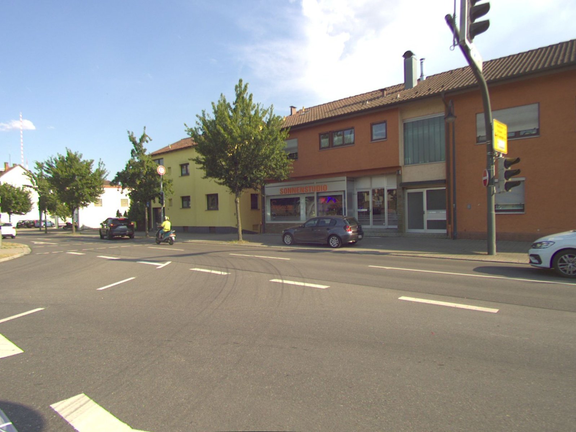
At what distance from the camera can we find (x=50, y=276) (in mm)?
9368

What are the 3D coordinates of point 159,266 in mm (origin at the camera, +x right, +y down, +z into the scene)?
(-4190, 1595, 11415)

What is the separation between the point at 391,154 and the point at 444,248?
589cm

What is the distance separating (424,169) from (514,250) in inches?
229

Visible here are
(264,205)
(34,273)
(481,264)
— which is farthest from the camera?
(264,205)

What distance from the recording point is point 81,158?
3388 cm

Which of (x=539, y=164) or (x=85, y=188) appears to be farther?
(x=85, y=188)

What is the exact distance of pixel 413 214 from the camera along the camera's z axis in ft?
63.3

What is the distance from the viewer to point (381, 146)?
1957 centimetres

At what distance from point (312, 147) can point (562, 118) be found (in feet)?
38.5

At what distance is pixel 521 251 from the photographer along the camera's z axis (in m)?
14.2

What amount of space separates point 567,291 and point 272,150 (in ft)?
45.4

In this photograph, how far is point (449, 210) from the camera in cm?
1785

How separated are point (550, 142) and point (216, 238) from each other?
19510 mm

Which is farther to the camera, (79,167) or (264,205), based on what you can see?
(79,167)

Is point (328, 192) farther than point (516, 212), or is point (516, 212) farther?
point (328, 192)

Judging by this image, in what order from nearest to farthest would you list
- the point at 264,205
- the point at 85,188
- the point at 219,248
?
the point at 219,248
the point at 264,205
the point at 85,188

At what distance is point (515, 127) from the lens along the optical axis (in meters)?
16.3

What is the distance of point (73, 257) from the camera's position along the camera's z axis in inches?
567

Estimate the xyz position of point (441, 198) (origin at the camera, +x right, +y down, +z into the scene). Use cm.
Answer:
(756, -87, 1844)

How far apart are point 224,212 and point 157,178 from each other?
18.6 feet

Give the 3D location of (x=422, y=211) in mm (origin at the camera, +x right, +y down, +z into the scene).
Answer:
(6850, -202, 18975)

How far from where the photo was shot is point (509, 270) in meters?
10.5
